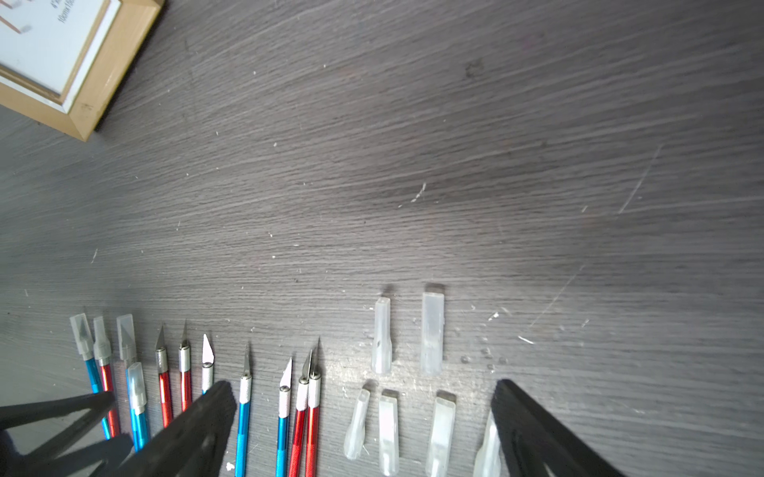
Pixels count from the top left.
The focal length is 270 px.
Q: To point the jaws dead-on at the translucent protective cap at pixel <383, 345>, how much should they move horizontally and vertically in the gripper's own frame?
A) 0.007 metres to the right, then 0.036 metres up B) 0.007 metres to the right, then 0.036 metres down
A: B) 0.007 metres to the right, then 0.036 metres down
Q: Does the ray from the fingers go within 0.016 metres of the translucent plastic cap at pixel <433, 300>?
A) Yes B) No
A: B) No
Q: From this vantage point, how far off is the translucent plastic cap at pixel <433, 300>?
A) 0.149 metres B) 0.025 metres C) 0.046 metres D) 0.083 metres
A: A) 0.149 metres
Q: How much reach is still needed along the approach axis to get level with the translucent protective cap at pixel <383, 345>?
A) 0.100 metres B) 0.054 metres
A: B) 0.054 metres
